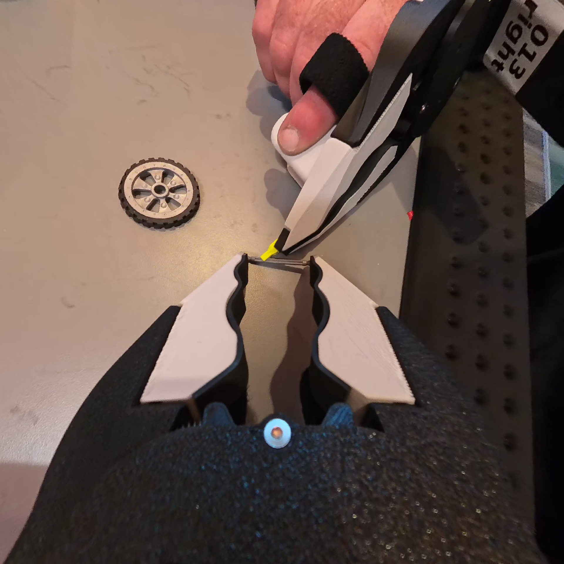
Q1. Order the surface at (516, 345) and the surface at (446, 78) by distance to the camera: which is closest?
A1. The surface at (446, 78) is closer.

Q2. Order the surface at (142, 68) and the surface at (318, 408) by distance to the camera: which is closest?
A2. The surface at (318, 408) is closer.

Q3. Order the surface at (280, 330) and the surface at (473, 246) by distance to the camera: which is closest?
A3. The surface at (280, 330) is closer.

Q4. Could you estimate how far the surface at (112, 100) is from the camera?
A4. About 15.7 cm from the camera.

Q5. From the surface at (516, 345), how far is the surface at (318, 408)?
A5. I get 14.9 cm.

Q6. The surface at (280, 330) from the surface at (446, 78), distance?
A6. roughly 16.9 cm

